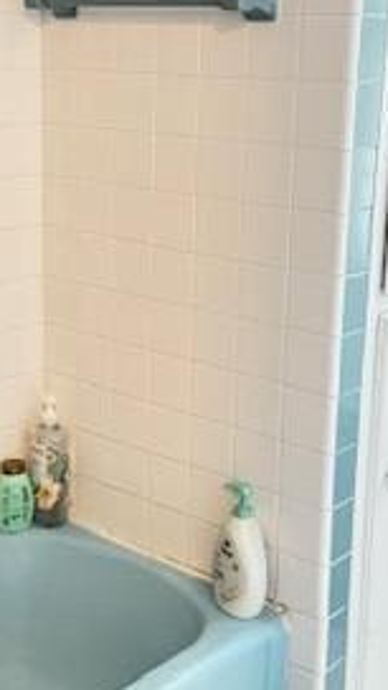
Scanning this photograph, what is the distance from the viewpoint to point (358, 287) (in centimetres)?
194

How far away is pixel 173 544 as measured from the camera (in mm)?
2242

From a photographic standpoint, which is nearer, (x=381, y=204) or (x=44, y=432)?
(x=381, y=204)

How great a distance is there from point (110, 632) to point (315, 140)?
108cm

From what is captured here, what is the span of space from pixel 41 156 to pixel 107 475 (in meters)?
0.69

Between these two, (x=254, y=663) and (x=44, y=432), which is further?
(x=44, y=432)

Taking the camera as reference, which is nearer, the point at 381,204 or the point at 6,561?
the point at 381,204

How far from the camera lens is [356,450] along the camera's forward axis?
6.66 ft

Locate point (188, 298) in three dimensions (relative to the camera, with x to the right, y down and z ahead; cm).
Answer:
(-1, -9, 211)

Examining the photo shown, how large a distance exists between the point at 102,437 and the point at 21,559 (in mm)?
309

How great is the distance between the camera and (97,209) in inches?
88.4

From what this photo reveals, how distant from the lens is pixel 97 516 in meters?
2.38

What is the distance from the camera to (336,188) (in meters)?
1.85

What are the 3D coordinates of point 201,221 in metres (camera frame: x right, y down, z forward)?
(0.01, -0.23, 2.05)

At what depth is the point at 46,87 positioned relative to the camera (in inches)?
90.2

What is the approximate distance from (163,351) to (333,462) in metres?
0.42

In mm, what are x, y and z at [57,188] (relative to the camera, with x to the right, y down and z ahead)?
(-289, -329, 2323)

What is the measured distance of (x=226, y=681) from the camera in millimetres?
1965

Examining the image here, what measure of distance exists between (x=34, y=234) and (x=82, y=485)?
21.8 inches

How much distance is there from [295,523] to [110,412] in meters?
0.50

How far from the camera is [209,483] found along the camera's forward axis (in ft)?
7.05
